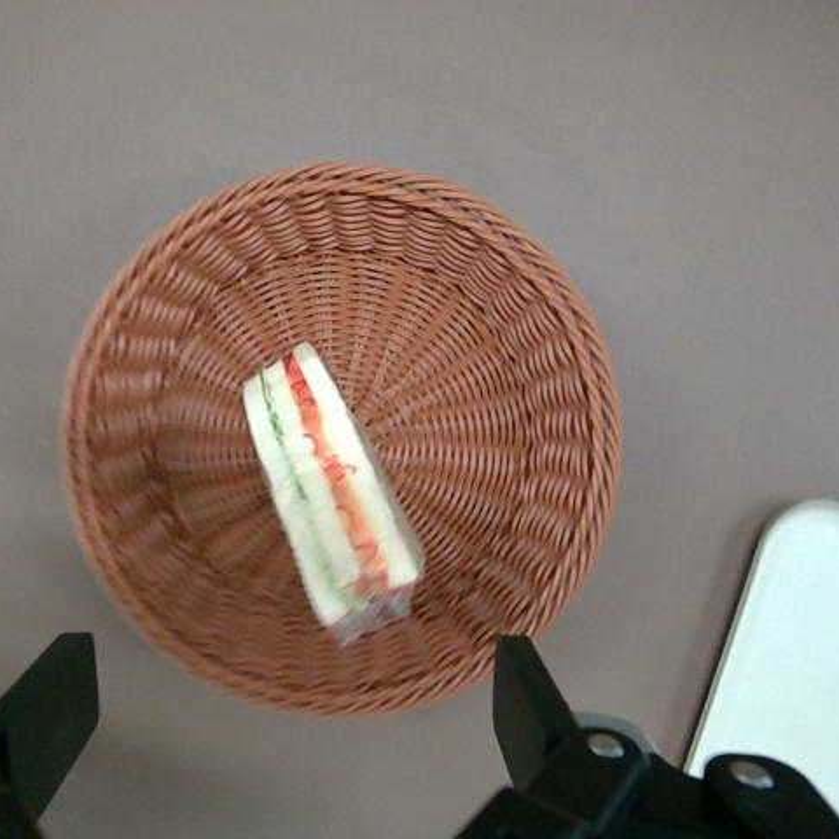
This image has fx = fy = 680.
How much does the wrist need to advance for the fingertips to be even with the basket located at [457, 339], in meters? The forward offset of the basket located at [457, 339] from the gripper's fingertips along the gripper's axis is 0.239 m.
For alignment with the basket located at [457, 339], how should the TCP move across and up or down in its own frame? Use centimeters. The sideways and vertical offset from the gripper's axis to the basket located at [457, 339] is 7.4 cm to the right and 6.5 cm up.
